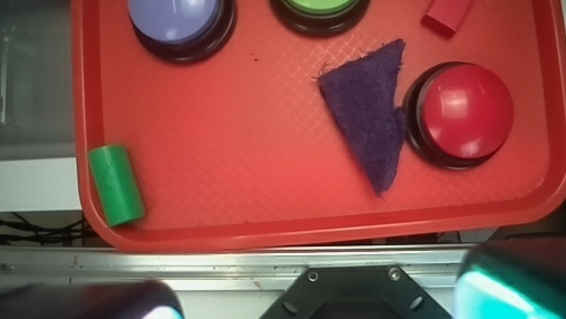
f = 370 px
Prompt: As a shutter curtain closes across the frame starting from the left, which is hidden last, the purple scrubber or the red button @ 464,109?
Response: the red button

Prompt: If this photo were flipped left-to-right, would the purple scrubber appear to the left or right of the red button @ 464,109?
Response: right

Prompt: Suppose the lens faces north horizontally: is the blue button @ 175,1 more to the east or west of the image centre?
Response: west

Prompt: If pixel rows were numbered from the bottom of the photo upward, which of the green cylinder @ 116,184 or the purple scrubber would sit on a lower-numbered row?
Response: the green cylinder

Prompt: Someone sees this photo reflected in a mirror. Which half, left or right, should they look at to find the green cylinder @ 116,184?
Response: right

